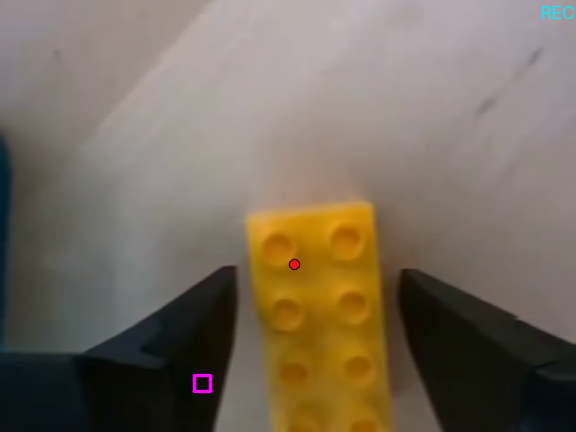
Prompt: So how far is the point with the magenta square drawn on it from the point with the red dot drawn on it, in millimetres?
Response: 34 millimeters

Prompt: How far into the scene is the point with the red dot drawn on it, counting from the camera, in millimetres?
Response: 94 millimeters

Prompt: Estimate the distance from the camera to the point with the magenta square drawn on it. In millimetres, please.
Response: 74 millimeters

